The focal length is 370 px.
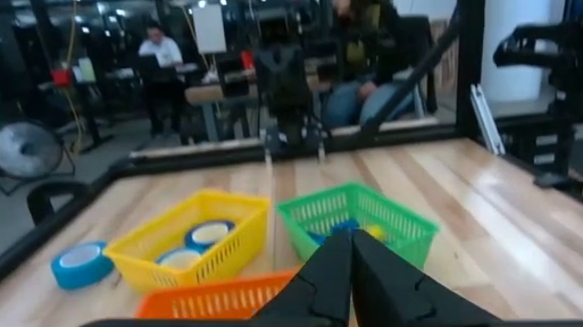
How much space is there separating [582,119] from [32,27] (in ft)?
16.258

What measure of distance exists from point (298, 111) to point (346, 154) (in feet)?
0.418

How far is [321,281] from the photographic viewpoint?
7.1cm

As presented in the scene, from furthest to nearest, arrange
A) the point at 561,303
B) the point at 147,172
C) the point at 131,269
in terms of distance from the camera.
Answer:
the point at 147,172
the point at 131,269
the point at 561,303

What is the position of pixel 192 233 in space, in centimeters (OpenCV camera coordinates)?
(-11.7, 8.4, 44.6)

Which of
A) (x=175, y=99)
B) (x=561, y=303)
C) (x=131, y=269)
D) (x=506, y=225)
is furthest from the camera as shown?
(x=175, y=99)

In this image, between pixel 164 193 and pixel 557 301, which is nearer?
pixel 557 301

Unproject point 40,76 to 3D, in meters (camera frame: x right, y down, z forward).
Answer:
(-2.718, -0.938, 4.213)

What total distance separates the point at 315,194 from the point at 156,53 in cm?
369.9

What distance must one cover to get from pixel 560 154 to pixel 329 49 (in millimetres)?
576

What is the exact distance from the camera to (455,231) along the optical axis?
0.427 m

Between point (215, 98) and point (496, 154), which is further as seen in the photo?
point (215, 98)

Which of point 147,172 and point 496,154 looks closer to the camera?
point 496,154

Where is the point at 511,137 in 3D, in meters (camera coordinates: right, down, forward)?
(0.466, -0.054, 0.746)

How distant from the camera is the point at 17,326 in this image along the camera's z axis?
0.368m

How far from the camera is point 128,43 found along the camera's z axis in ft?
13.410

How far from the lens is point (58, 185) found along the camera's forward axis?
64.1 centimetres

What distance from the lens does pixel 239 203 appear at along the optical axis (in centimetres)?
45.9

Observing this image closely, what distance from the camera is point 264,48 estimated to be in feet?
1.856

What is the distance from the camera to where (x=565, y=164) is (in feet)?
2.488

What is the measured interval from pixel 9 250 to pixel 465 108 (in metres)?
0.793

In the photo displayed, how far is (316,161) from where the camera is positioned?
2.357ft

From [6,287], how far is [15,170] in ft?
11.704
